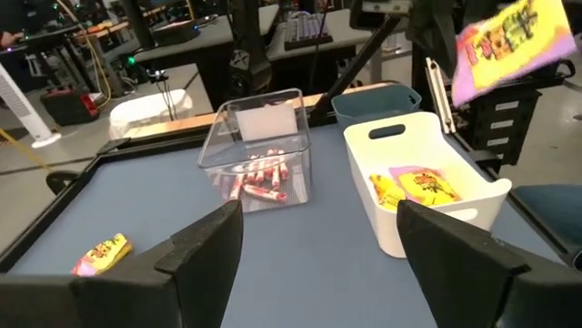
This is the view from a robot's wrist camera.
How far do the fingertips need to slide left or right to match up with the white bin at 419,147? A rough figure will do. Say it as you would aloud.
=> right eighteen centimetres
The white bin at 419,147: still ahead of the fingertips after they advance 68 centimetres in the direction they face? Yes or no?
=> no
